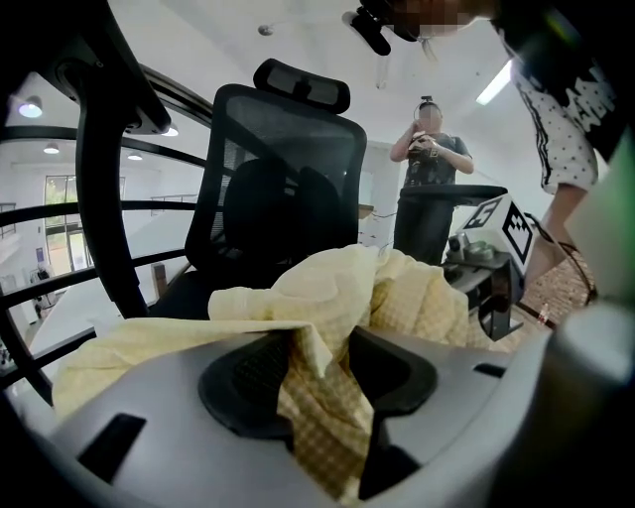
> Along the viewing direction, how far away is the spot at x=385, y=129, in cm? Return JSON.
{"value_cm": 202.6}
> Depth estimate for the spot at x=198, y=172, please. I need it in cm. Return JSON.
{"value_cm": 340.4}
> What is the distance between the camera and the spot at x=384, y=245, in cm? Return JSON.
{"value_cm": 288.4}
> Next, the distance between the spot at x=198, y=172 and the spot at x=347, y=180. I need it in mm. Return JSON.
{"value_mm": 5033}
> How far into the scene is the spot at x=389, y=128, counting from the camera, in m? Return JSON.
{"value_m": 2.002}
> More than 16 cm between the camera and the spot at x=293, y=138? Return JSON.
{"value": true}
